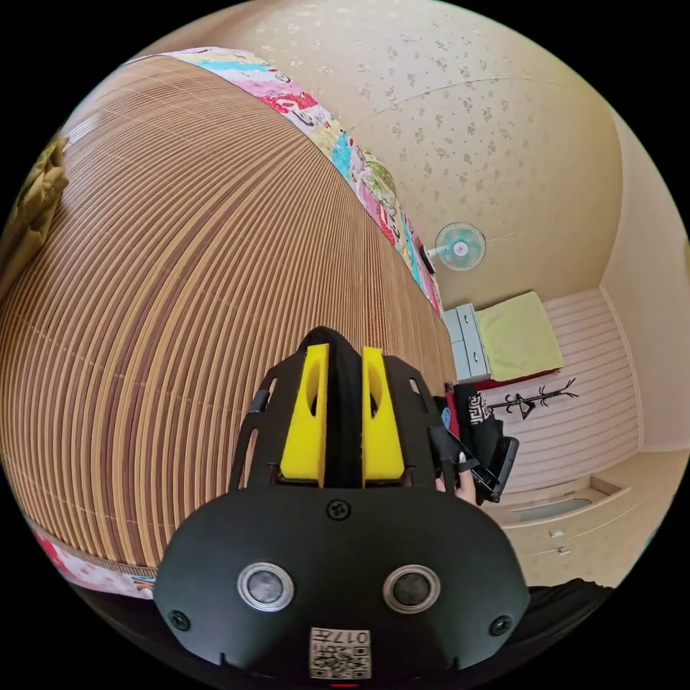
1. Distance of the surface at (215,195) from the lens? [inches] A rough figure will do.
7 inches
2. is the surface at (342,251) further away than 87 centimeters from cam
no
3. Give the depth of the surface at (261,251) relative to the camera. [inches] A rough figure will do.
9 inches
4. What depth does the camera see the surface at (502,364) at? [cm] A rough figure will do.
200 centimeters
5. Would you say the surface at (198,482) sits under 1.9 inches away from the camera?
no
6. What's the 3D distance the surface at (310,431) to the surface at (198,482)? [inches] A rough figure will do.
5 inches
